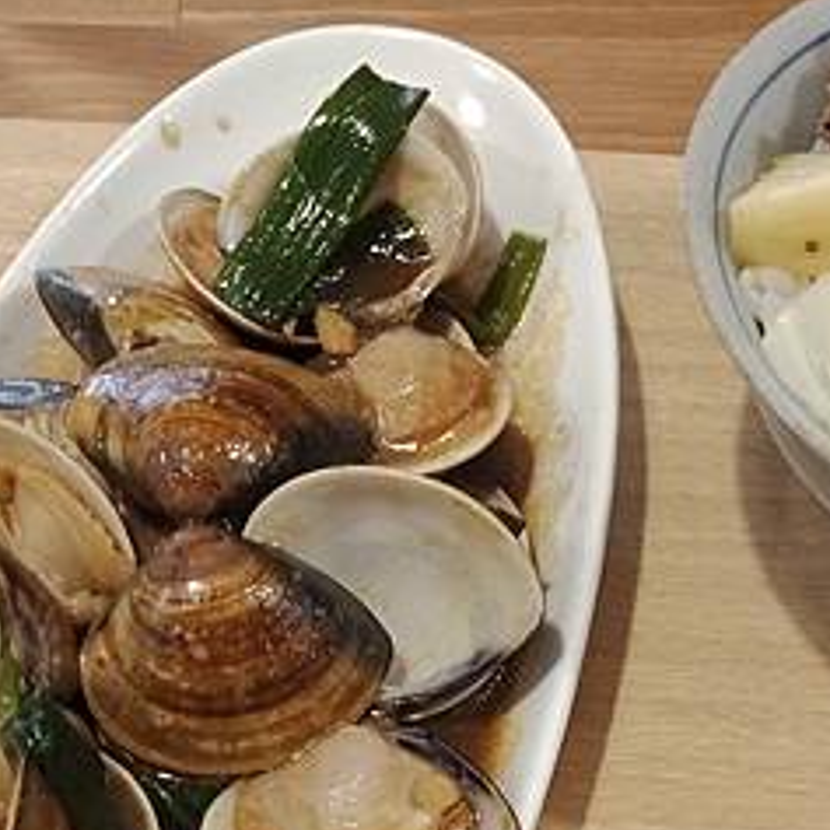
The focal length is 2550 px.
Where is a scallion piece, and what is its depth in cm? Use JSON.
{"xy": [316, 197], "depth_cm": 44.4}
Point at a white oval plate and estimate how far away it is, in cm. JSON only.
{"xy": [562, 551], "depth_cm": 41.6}
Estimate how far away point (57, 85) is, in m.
0.538
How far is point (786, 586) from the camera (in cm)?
44.2
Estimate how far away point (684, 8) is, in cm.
56.5
